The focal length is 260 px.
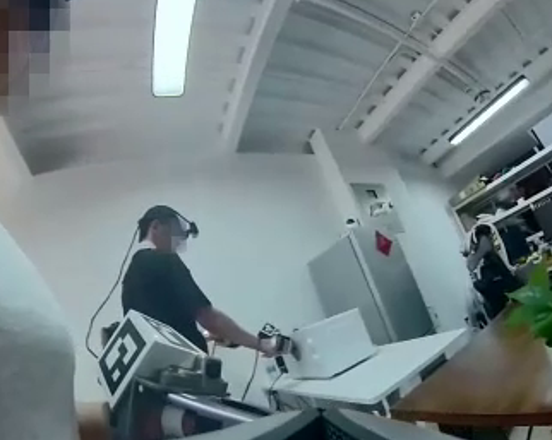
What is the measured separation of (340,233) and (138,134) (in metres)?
1.993

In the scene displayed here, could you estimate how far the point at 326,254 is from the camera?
72.91 inches

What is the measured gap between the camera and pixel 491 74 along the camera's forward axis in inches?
97.82

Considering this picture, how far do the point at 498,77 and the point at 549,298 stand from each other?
374.5cm

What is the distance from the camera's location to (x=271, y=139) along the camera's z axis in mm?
2837

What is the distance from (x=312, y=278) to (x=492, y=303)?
1.833 meters

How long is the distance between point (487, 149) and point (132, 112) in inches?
171.82

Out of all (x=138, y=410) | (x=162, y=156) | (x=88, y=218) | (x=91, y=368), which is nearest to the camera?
(x=138, y=410)

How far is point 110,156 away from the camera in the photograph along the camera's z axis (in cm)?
216.5

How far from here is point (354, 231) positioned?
5.346ft

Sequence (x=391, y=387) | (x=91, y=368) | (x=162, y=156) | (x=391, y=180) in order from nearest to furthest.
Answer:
(x=391, y=387) → (x=91, y=368) → (x=162, y=156) → (x=391, y=180)

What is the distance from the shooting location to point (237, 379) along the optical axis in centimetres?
150.3

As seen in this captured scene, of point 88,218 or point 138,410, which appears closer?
point 138,410

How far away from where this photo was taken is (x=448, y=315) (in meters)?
2.175

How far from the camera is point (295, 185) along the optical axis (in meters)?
2.587

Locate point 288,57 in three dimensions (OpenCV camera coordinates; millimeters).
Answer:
(65, -1296, 2031)

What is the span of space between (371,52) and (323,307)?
2.234 meters

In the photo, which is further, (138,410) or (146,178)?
(146,178)

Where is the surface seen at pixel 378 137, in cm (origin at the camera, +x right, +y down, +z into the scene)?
(125.1, -109.3, 322.0)

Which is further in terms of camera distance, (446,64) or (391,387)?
(446,64)

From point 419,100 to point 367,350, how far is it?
9.658 feet

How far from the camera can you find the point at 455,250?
2965 mm

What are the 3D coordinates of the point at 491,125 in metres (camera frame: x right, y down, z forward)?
(3.006, -1.581, 3.104)
